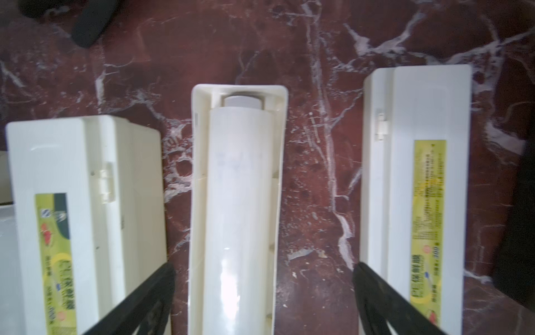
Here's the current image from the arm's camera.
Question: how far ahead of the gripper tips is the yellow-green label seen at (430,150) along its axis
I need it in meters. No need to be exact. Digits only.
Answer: 0.12

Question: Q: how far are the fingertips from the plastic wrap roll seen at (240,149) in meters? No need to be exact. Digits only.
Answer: 0.10

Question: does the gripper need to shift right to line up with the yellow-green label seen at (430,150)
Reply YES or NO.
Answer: YES

